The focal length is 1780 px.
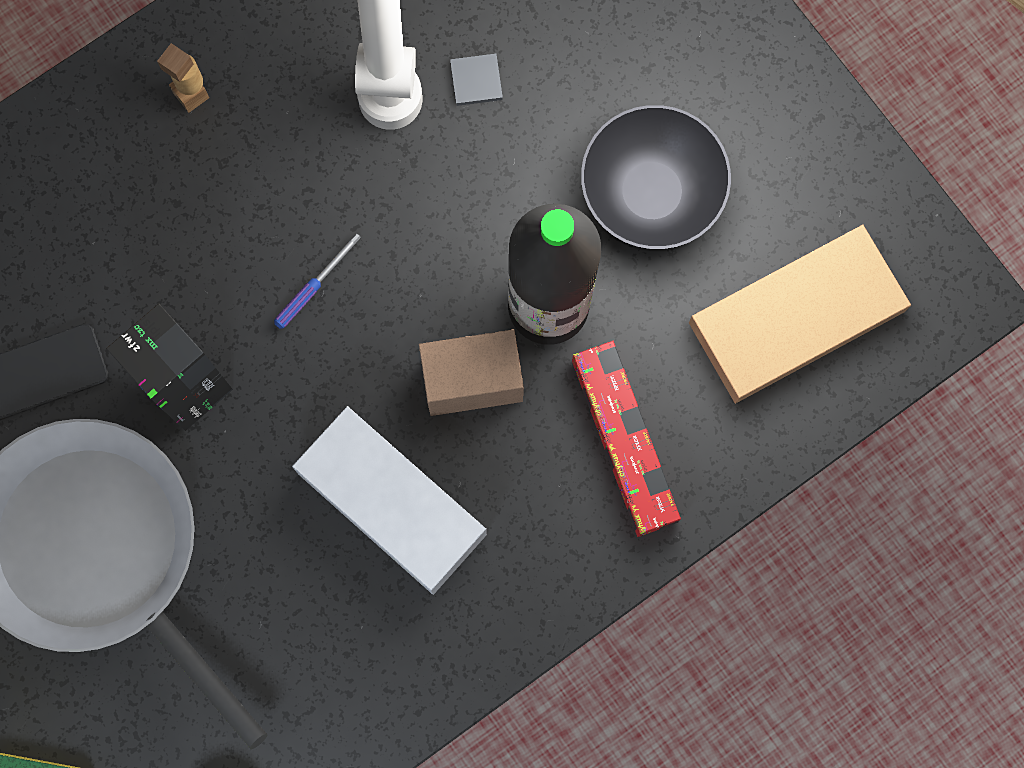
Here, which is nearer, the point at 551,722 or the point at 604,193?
the point at 604,193

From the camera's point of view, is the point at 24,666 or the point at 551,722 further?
the point at 551,722

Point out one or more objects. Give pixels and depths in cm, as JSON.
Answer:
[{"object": "screwdriver", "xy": [310, 288], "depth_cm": 190.2}, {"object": "tile", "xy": [476, 79], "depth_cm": 195.4}]

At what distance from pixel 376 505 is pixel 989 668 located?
3.718 feet

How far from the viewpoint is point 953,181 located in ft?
8.777

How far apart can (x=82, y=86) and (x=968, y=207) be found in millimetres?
1361

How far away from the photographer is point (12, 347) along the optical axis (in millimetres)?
1903

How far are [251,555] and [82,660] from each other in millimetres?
204

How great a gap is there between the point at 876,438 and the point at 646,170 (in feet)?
2.715

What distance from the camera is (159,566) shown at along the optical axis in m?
1.856

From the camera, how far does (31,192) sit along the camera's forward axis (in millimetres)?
1935

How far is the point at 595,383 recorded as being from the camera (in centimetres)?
186.3

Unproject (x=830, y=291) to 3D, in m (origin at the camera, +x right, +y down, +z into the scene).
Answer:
(0.338, -0.098, 1.884)

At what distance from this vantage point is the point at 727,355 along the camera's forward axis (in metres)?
1.870

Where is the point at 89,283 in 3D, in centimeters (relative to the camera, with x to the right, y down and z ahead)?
(-45.6, -10.8, 191.6)

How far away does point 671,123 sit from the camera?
6.294 ft

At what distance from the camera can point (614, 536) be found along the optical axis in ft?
6.130

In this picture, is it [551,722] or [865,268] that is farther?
[551,722]
